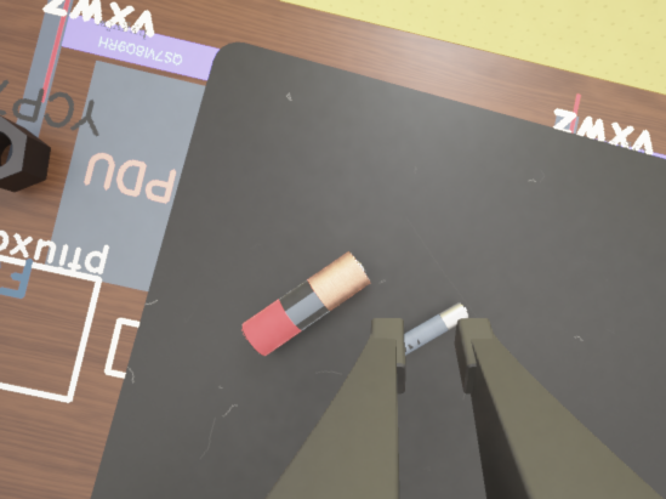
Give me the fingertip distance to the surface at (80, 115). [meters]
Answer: The surface at (80, 115) is 0.250 m away.
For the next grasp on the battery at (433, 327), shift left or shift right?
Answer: Right, no doubt.
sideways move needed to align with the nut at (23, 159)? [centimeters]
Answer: Probably 20.1 cm left.
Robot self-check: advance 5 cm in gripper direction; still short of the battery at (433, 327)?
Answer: Yes.
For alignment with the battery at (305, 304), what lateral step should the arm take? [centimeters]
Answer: 5.4 cm left, roughly.
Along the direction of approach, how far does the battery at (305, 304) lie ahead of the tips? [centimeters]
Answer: 9.3 cm or so.
